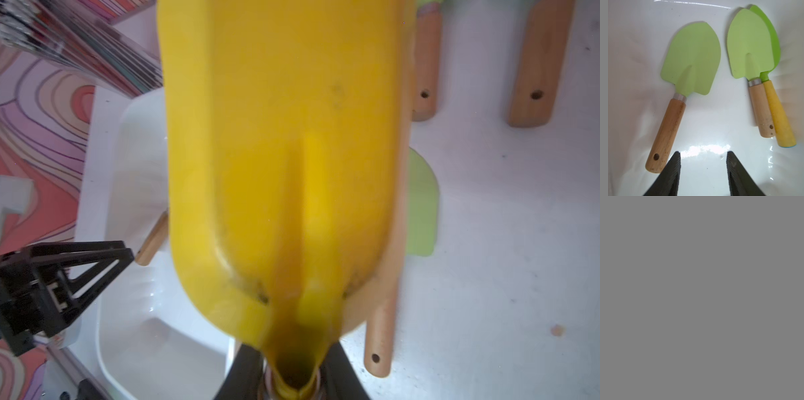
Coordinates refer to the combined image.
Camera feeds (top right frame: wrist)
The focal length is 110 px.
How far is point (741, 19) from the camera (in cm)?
16.8
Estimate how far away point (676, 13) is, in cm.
15.1
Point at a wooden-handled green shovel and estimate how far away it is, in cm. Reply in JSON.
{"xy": [751, 50], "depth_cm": 17.6}
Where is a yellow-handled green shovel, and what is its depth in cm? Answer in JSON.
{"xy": [782, 119], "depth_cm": 16.8}
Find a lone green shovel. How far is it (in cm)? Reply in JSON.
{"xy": [679, 97], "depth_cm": 14.4}
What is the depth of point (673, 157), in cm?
8.4
